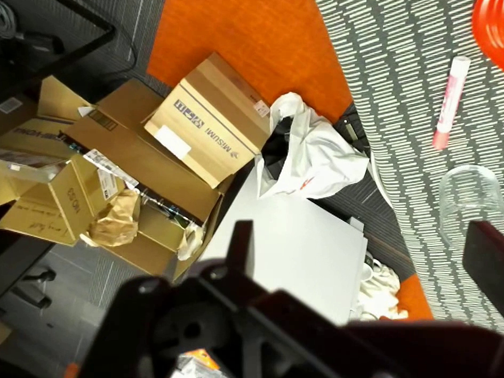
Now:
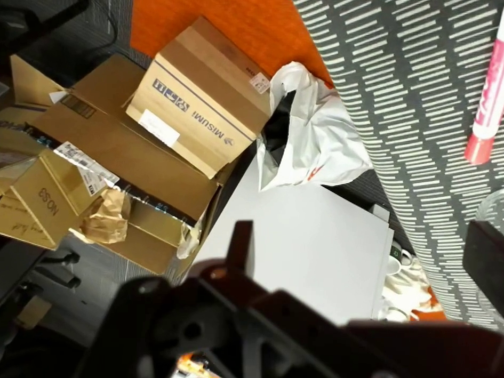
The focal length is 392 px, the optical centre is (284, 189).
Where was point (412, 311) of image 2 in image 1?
[380, 316]
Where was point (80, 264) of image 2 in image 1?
[55, 282]
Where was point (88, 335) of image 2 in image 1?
[48, 363]
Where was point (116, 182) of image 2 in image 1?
[136, 185]
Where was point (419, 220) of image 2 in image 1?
[402, 193]
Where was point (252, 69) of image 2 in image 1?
[254, 96]
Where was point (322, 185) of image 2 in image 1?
[308, 199]
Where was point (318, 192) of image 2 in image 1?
[305, 204]
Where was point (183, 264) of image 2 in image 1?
[182, 265]
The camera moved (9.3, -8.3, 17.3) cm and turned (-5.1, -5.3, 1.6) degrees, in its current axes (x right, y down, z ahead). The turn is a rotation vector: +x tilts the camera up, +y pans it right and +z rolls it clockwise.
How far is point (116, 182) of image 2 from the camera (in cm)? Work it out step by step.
Same point in image 1: (136, 185)
Lens distortion: small
Without the rotation = (136, 185) rotated by (5.1, 5.3, -1.6) degrees = (175, 154)
Shift in x = 175 - 116 = 59 px
Pixels from centre = 175 - 284 = -109 px
Depth = (focal length * move right - pixels from centre * move ahead) / shift = (392 * 9.3 - (-109) * 17.3) / 59 = (3645.6 - (-1885.7)) / 59 = 5531.3 / 59 = 93.8 cm
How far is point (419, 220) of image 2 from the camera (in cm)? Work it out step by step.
Same point in image 1: (402, 193)
Lens distortion: small
Without the rotation = (402, 193) rotated by (5.1, 5.3, -1.6) degrees = (443, 154)
Shift in y = 154 - 220 = -66 px
Pixels from centre = 154 - 189 = -35 px
Depth = (focal length * move down - pixels from centre * move ahead) / shift = (392 * (-8.3) - (-35) * 17.3) / (-66) = (-3253.6 - (-605.5)) / (-66) = -2648.1 / (-66) = 40.1 cm
